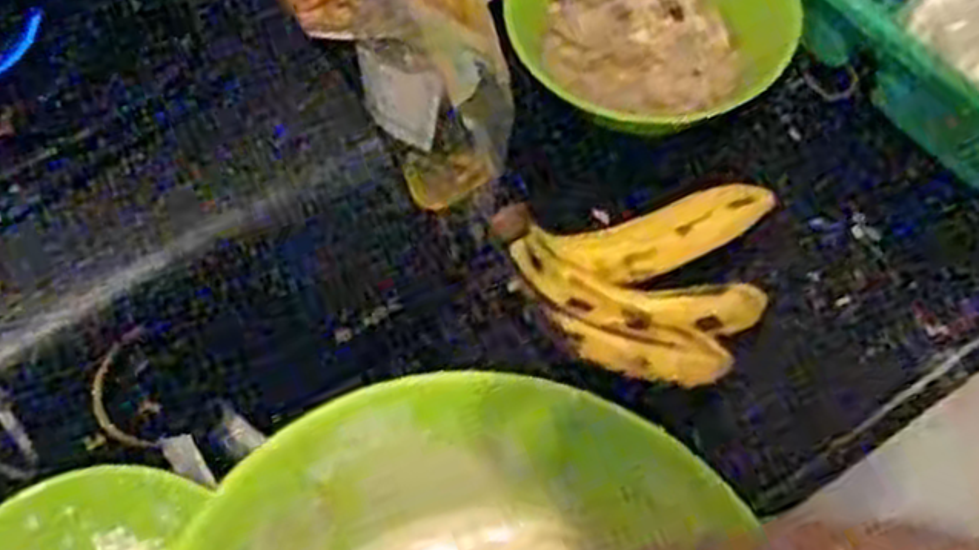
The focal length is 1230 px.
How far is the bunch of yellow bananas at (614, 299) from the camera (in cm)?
59.9
